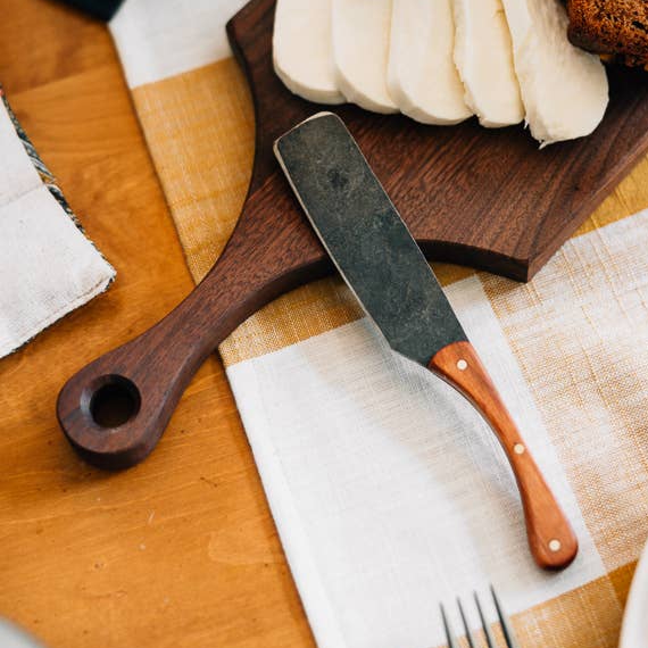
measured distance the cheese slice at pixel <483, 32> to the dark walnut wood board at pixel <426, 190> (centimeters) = 6.6
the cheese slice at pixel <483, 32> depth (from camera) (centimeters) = 72.2
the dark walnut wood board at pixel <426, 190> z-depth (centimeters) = 72.3
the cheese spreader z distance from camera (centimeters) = 69.8
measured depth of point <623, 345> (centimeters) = 72.0
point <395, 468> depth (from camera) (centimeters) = 69.7
